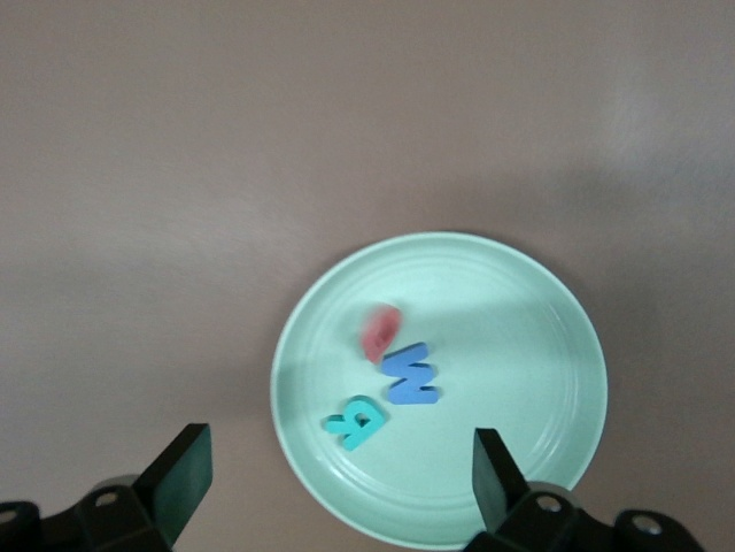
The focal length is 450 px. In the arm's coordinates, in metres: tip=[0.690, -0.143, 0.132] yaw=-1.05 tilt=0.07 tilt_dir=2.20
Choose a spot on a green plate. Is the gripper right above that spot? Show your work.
Green plate: pixel (517, 359)
Spot straight below the gripper: (367, 361)
Gap right in the image: about 0.095 m
Gap up in the image: about 0.000 m
Image right, in the arm's axes = (cos(yaw), sin(yaw)) = (cos(-1.05), sin(-1.05)) = (0.498, -0.867)
Image up, in the arm's axes = (-sin(yaw), cos(yaw)) = (0.867, 0.498)
Move = gap right * image right + gap up * image up = 0.095 * (0.498, -0.867) + 0.000 * (0.867, 0.498) = (0.047, -0.082) m
New position = tip + move = (0.690, -0.143) + (0.047, -0.082) = (0.737, -0.225) m
Distance to move = sqrt(0.047^2 + (-0.082)^2) = 0.095 m
Lined up (within 0.02 m)? 0.095 >= 0.02, so no
